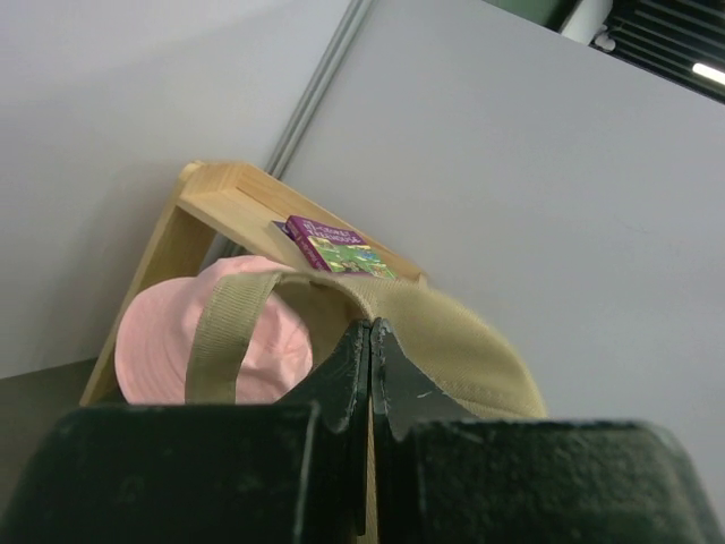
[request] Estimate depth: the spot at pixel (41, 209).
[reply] 61.4 cm
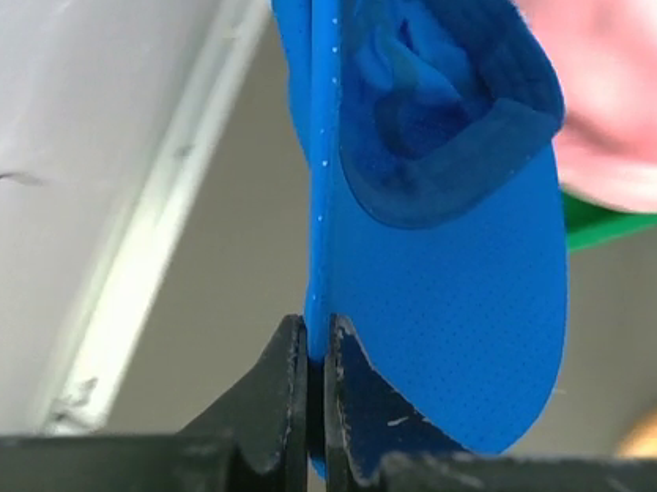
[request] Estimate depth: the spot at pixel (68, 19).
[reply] 42.1 cm
